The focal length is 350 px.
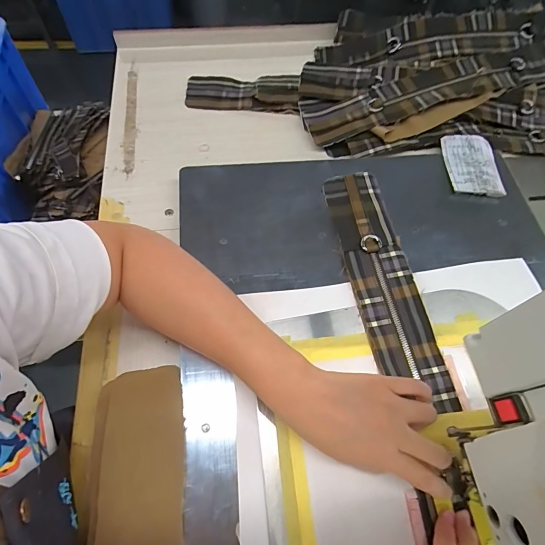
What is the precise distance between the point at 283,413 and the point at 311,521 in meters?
0.094

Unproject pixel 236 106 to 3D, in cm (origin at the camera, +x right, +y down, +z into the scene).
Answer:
(-5.7, -26.0, 56.4)

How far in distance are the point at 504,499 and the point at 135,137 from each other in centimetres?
57.3

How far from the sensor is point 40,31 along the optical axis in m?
1.693

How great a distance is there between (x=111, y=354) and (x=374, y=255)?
0.318 m

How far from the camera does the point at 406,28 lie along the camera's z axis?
0.588 metres

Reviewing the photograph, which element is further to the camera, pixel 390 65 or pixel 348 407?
pixel 390 65

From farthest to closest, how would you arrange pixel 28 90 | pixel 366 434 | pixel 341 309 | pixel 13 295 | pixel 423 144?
pixel 28 90 → pixel 423 144 → pixel 341 309 → pixel 366 434 → pixel 13 295

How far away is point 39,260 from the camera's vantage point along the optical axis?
10.14 inches

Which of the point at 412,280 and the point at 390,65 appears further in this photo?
the point at 390,65

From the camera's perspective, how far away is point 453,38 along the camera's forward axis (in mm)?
582

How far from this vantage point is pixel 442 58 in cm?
57.5

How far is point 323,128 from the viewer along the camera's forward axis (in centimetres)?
53.4

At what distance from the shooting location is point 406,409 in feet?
0.991

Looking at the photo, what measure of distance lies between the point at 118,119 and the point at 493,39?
60.5cm

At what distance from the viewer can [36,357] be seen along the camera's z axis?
31.0cm

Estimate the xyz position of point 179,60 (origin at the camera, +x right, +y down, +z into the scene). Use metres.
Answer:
(-0.160, -0.361, 0.610)

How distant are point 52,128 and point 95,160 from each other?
0.401 ft

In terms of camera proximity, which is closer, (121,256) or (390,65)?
(121,256)

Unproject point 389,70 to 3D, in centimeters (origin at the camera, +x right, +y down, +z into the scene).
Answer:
(18.1, -31.2, 56.5)

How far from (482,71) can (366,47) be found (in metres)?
0.182

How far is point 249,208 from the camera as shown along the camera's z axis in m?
0.457

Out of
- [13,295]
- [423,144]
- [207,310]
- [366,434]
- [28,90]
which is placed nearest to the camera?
[13,295]
